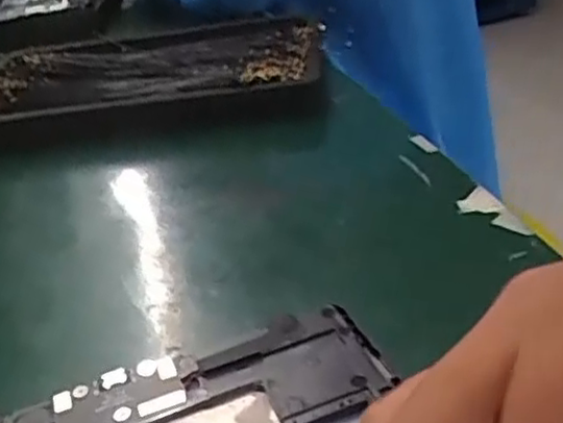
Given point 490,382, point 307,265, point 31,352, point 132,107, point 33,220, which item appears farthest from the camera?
point 132,107

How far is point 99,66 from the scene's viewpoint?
0.526 m

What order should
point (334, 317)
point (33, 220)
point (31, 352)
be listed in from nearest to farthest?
1. point (334, 317)
2. point (31, 352)
3. point (33, 220)

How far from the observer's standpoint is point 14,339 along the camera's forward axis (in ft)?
0.933

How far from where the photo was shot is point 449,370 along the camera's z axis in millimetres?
146

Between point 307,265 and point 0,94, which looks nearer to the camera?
point 307,265

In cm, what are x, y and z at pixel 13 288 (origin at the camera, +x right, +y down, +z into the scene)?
(-11.8, 3.4, 32.0)

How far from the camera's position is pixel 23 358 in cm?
27.5

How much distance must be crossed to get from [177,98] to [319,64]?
3.64 inches

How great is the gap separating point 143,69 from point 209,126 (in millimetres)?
102

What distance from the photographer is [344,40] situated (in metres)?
0.827

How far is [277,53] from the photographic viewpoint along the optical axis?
476mm

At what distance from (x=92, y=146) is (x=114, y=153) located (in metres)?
0.015

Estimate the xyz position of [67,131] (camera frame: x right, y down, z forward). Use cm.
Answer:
(-12.6, -4.7, 43.3)

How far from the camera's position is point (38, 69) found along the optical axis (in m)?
0.528

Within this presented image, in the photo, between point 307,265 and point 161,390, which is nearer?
point 161,390

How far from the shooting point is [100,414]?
0.203m

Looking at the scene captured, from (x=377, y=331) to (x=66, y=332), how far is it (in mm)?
121

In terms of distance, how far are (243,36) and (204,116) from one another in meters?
0.129

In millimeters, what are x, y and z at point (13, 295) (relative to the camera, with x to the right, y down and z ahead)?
(-116, 36, 315)

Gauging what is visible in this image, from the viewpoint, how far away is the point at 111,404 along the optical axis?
206mm

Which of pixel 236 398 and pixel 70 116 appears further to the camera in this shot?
pixel 70 116

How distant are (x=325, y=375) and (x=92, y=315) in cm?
12.5
